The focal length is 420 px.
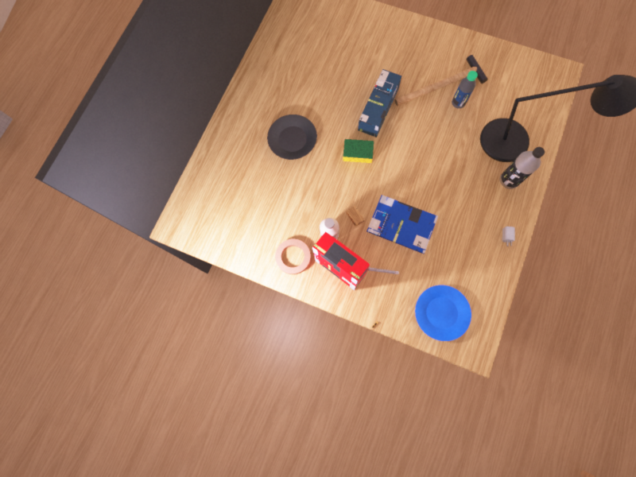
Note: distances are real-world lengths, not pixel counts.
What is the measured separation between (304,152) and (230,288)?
0.904 metres

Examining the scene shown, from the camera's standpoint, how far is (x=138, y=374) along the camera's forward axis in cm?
198.3

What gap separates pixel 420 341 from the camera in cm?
130.1

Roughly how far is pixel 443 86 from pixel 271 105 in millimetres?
626

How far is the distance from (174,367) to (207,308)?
0.311 m

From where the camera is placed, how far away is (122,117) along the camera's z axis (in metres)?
1.078

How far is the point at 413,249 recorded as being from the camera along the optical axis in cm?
136.5

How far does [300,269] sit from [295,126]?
526 mm

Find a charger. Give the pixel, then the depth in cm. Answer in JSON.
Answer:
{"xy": [508, 234], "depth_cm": 133.7}

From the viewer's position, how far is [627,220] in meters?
2.069

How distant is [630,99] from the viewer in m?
1.160

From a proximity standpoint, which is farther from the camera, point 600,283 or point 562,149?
point 562,149

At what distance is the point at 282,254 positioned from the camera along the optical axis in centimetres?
138.6

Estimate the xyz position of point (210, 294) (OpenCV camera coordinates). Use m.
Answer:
(-0.533, 0.277, 2.063)

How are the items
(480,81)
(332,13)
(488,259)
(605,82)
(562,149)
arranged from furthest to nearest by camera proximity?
(562,149)
(332,13)
(480,81)
(488,259)
(605,82)

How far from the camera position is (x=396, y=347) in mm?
1964

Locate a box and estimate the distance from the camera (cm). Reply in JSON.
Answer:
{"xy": [379, 102], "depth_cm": 143.1}

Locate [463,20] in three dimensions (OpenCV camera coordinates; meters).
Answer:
(0.835, -1.255, 2.399)

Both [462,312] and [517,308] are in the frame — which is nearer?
[462,312]

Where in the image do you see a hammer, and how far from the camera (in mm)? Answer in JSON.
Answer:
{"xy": [445, 82], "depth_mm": 1497}
